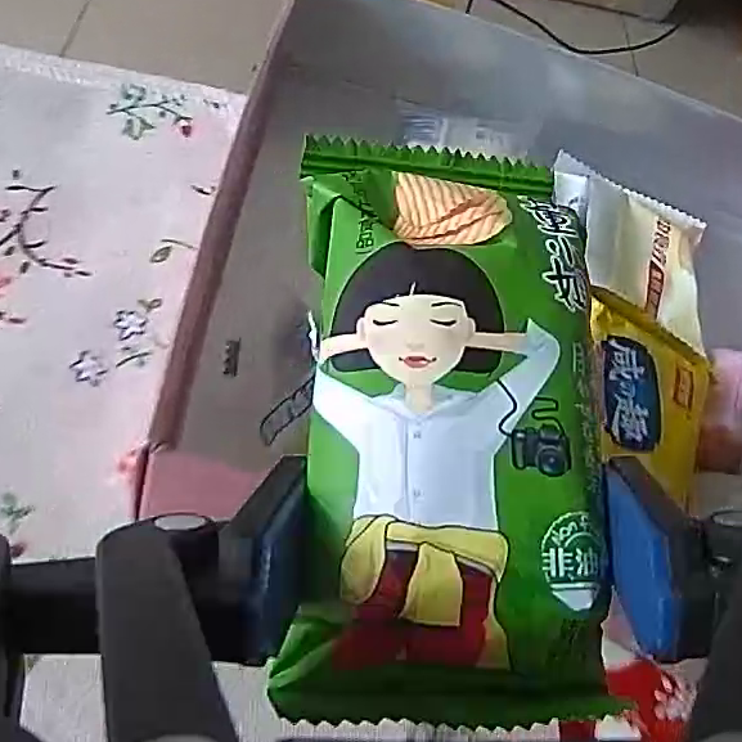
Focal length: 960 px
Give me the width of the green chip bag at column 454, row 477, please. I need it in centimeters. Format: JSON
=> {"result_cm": 4.2}
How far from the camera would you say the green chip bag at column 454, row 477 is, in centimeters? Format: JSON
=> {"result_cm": 13.5}
